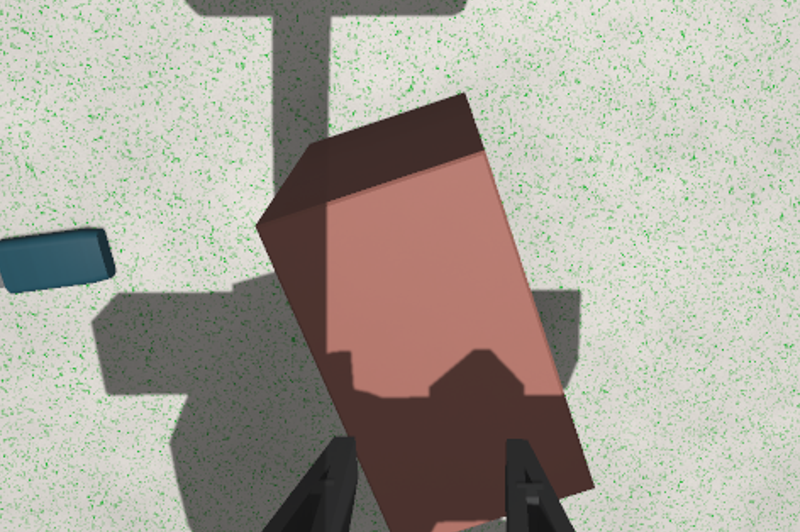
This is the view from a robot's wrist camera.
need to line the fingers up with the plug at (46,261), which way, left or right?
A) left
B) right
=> A
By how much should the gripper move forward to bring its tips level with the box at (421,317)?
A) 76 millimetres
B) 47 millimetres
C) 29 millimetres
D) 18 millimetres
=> B
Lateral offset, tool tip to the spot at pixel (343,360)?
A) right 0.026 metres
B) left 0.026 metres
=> B
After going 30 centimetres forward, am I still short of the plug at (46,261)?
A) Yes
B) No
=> B
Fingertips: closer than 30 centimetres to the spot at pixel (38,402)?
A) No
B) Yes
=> B
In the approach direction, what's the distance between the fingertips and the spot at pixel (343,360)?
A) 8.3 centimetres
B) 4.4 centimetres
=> B
